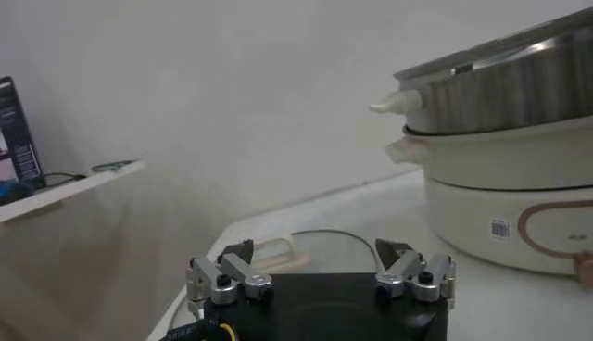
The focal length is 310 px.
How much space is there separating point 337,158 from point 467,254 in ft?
1.33

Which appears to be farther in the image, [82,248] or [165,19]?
[82,248]

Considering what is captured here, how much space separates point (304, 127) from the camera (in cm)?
69.9

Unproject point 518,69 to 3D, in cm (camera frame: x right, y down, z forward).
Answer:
(17.1, -8.2, 23.4)

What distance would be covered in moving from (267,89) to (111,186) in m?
0.47

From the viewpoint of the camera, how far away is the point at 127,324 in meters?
0.87

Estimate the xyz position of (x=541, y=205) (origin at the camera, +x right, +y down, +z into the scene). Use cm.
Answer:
(19.9, 2.4, 24.6)

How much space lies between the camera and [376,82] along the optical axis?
66.3 cm

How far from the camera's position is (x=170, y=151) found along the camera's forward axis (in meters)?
0.74

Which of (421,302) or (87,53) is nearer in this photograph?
(421,302)

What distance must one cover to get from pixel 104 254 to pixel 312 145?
2.081ft

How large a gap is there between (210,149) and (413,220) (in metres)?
0.48

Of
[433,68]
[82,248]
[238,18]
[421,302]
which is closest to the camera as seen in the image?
[421,302]

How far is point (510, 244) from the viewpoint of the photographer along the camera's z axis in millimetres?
270

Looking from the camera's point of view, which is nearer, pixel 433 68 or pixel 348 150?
pixel 433 68

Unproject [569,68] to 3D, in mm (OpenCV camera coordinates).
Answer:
(197, -78, 219)

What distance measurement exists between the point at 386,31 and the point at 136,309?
0.96 m

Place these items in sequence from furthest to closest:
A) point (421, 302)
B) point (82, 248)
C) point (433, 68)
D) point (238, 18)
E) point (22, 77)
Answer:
1. point (82, 248)
2. point (22, 77)
3. point (238, 18)
4. point (433, 68)
5. point (421, 302)

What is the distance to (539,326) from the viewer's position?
0.23m

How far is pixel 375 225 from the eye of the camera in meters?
0.49

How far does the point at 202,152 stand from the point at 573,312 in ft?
2.24

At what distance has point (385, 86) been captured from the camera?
26.12 inches

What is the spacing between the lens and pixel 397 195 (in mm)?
580
